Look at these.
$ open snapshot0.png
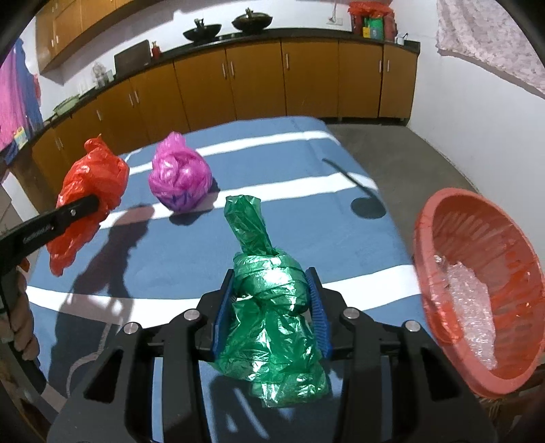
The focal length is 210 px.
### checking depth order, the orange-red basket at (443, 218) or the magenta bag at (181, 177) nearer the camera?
Comparing the orange-red basket at (443, 218) and the magenta bag at (181, 177), the smaller distance from the camera belongs to the magenta bag.

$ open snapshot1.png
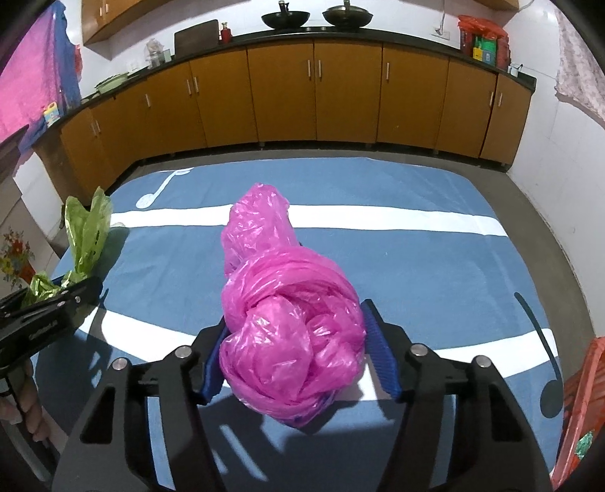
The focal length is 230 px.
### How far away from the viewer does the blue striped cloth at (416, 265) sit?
The range from the camera to the blue striped cloth at (416, 265) is 15.9 cm.

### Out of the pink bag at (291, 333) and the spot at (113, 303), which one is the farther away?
Of the pair the pink bag at (291, 333) and the spot at (113, 303), the one farther out is the spot at (113, 303).

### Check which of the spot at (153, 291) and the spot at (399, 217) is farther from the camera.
From the camera's viewpoint, the farther of the spot at (153, 291) and the spot at (399, 217) is the spot at (399, 217).

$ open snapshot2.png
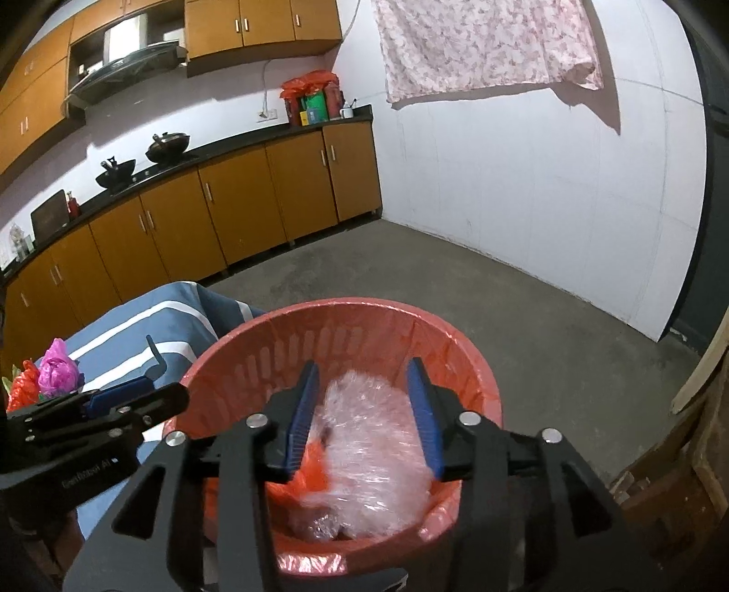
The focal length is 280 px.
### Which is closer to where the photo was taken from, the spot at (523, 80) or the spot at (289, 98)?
Looking at the spot at (523, 80) and the spot at (289, 98), the camera sits closer to the spot at (523, 80).

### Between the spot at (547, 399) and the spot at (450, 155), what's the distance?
The distance from the spot at (547, 399) to the spot at (450, 155) is 119.8 cm.

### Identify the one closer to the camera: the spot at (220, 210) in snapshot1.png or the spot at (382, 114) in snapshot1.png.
Comparing how far the spot at (220, 210) in snapshot1.png and the spot at (382, 114) in snapshot1.png are from the camera, the nearer is the spot at (220, 210) in snapshot1.png.

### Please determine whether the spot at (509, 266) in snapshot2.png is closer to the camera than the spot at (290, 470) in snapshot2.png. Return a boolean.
false

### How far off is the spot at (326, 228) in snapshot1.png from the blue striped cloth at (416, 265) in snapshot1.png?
From the blue striped cloth at (416, 265) in snapshot1.png to the spot at (326, 228) in snapshot1.png it is 7.8 cm.

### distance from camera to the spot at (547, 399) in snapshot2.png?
Looking through the camera, the spot at (547, 399) in snapshot2.png is about 63.8 cm away.

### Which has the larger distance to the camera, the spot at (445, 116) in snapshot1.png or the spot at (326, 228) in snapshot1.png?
Between the spot at (445, 116) in snapshot1.png and the spot at (326, 228) in snapshot1.png, the one lying at greater depth is the spot at (445, 116) in snapshot1.png.

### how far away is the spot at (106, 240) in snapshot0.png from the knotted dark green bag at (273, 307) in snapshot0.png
The vector from the knotted dark green bag at (273, 307) in snapshot0.png to the spot at (106, 240) in snapshot0.png has a length of 23.5 cm.

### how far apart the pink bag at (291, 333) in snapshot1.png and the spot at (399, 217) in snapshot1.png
The 3D distance between the pink bag at (291, 333) in snapshot1.png and the spot at (399, 217) in snapshot1.png comes to 15.8 cm.

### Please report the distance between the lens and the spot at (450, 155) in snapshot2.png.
From where the picture was taken, the spot at (450, 155) in snapshot2.png is about 126.4 cm away.

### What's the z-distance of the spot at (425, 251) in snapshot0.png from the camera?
The spot at (425, 251) in snapshot0.png sits 14.4 cm from the camera.

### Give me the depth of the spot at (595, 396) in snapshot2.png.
The depth at the spot at (595, 396) in snapshot2.png is 58.6 cm.

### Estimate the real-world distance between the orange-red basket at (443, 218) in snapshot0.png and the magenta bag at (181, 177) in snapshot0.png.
The Euclidean distance from the orange-red basket at (443, 218) in snapshot0.png to the magenta bag at (181, 177) in snapshot0.png measures 33.0 cm.

